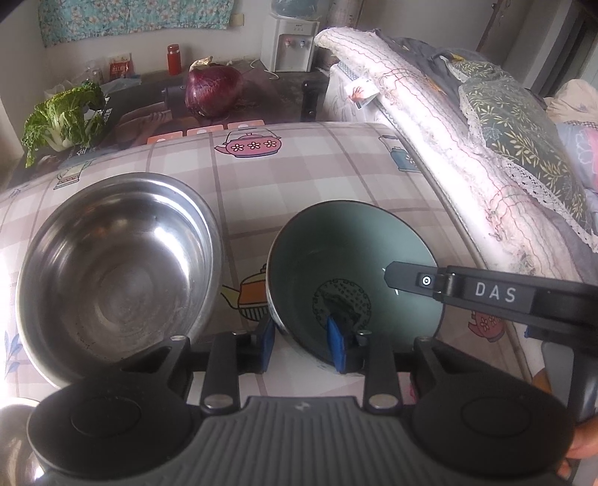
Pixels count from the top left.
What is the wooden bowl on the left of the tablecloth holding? Nothing; that bowl is metal.
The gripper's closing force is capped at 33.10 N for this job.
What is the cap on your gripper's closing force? My closing force is capped at 33.10 N.
Who is nearer to the camera, the checked table at (299, 168) or the steel bowl at (120, 262)? the steel bowl
Let me know whether the green bowl at (336, 254) is farther from the camera than 0.4 m. Reply YES or NO. NO
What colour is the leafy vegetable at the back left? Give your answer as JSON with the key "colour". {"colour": "green"}
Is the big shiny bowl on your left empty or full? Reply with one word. Empty
How far into the scene is the point at (290, 250), counting from the camera? No need to be exact. around 0.18 m
